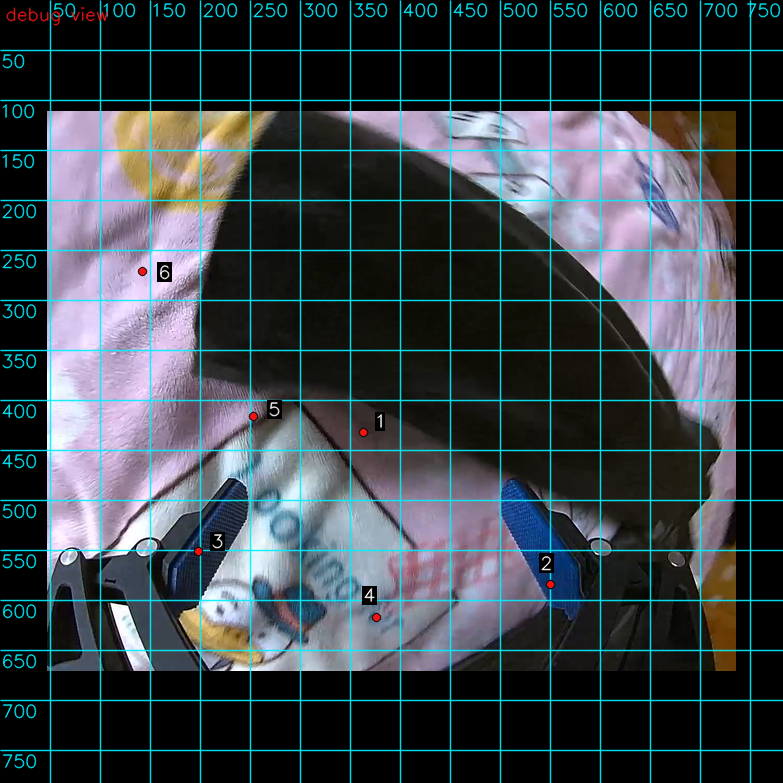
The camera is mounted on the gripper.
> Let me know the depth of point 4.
Close to 14.6 centimeters.
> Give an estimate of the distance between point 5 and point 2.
12.9 centimeters or so.
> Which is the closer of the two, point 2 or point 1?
The closer one is point 2.
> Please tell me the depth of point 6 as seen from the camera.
Roughly 10.6 centimeters from the viewpoint.
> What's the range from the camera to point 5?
I'd estimate 12.8 centimeters.
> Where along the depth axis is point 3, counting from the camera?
The camera is 7.0 centimeters from point 3.
